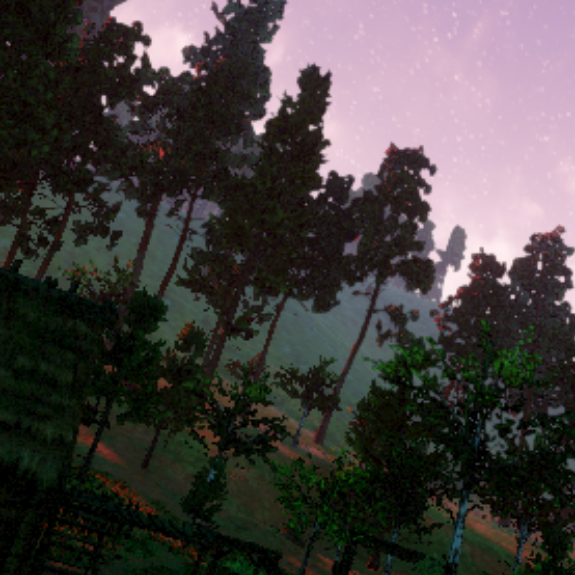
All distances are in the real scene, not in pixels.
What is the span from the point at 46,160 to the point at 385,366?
90.7ft

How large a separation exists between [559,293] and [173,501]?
4965cm

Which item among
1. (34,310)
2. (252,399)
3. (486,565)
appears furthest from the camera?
(486,565)

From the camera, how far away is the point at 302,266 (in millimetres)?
64465

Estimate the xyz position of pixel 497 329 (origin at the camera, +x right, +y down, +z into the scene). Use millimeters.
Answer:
(20840, 3635, 66824)

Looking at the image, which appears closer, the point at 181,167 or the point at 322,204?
the point at 181,167

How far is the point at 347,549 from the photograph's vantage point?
26.5 m

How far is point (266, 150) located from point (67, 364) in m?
42.3

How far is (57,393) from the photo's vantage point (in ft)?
65.0

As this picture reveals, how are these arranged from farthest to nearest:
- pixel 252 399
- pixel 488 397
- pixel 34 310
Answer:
pixel 252 399 → pixel 488 397 → pixel 34 310

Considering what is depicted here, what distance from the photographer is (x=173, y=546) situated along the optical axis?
28099 mm

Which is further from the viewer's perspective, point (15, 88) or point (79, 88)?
point (79, 88)

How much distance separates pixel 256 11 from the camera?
226 feet

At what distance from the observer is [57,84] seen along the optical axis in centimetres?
4691

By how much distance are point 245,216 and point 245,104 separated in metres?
12.4

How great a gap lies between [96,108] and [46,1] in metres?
10.9

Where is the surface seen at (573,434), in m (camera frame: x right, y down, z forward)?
(13.74, 6.75, 32.98)

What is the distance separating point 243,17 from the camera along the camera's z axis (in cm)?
6811

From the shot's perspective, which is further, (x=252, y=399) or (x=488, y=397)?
(x=252, y=399)

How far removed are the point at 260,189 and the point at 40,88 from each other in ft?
69.4

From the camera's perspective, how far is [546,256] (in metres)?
71.3

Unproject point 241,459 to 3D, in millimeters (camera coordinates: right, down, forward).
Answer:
(-3125, 11543, 49633)

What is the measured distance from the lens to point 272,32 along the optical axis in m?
70.0
